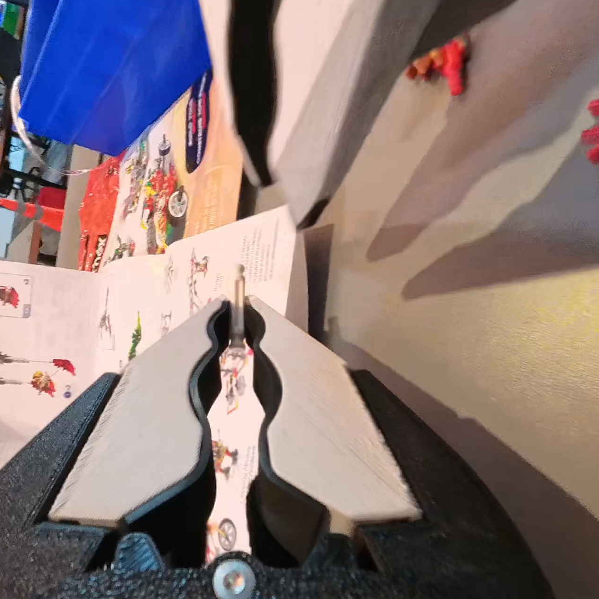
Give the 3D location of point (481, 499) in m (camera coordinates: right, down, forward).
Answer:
(0.031, 0.035, 0.068)

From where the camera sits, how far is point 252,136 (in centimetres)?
11.6

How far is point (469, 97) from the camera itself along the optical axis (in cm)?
15.4

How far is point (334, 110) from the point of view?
8.1 cm

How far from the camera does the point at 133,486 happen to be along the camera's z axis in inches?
2.38

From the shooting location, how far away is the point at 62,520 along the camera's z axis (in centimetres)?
5.4

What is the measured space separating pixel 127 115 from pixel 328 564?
40.1 centimetres

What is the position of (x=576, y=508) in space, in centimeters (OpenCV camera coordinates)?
(7.2, 5.6, 10.7)

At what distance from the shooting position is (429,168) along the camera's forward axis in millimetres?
159

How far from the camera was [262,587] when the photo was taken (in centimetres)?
4.7

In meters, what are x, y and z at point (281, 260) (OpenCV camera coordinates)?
(-0.010, -0.016, 0.169)

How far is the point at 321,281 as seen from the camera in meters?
0.183

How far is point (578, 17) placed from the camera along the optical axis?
0.449ft

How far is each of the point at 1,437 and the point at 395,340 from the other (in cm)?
40.2
